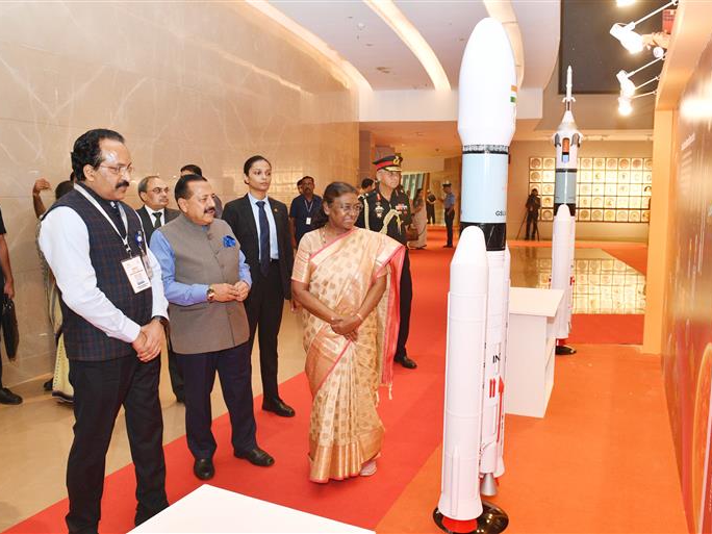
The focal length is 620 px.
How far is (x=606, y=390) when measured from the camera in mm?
4897

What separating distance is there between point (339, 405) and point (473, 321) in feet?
3.01

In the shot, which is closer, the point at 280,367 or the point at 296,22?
the point at 280,367

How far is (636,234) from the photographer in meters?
20.3

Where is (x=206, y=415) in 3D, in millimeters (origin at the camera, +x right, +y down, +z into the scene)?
(-792, 789, 3289)

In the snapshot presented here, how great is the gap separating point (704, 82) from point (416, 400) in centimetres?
272

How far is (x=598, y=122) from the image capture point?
1667 cm

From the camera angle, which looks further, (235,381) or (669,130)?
(669,130)

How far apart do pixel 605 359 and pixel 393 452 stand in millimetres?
3072

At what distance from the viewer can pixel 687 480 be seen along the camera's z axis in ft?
9.31

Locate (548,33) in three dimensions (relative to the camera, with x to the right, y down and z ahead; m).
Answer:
(2.79, -3.38, 9.03)

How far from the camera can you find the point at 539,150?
65.6ft

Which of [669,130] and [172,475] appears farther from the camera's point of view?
[669,130]

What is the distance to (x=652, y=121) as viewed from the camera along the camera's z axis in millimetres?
16352

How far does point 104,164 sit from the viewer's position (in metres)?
2.38

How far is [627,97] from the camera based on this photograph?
24.5 ft

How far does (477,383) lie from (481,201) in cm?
78

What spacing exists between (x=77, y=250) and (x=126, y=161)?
414 mm

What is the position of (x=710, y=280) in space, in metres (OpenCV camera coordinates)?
(1.35, 0.05, 2.37)

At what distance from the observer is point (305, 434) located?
12.6ft

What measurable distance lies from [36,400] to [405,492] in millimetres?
2875

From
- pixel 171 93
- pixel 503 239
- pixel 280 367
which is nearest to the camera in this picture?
pixel 503 239

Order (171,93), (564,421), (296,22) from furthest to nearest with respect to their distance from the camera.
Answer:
(296,22) > (171,93) > (564,421)
